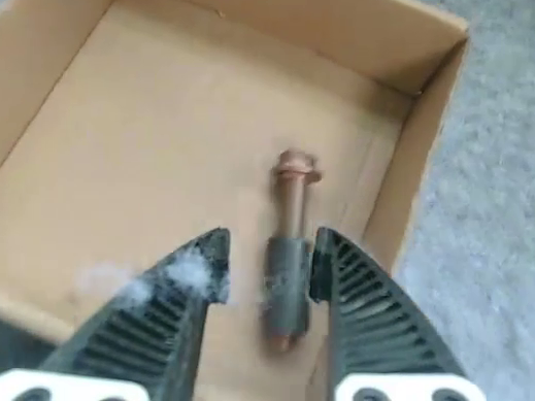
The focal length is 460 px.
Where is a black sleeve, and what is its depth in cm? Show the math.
Location: (287, 267)
Edges: (286, 237), (286, 349)
Span in pixels = 349 - 237 = 112 px
Physical span ≈ 4.2 cm
Distance from the camera = focal length · physical span / span in pixels = 460 · 4.2 / 112 = 17.2 cm
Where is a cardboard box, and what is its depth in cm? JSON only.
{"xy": [51, 92], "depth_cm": 20.3}
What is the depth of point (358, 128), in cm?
20.8
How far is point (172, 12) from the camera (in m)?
0.220
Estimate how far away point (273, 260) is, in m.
0.183
